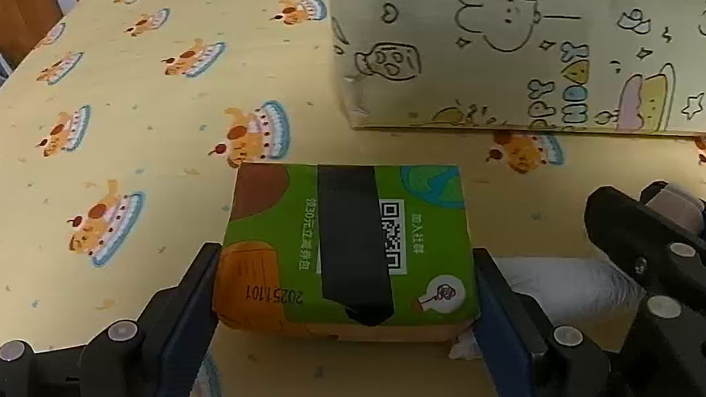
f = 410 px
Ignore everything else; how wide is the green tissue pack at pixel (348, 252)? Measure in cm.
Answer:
6.7 centimeters
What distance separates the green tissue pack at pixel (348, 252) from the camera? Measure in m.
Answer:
0.106 meters
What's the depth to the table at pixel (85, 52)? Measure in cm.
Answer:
25.3 centimeters
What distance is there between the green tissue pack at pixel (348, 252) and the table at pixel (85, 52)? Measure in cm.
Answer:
25.8 centimeters
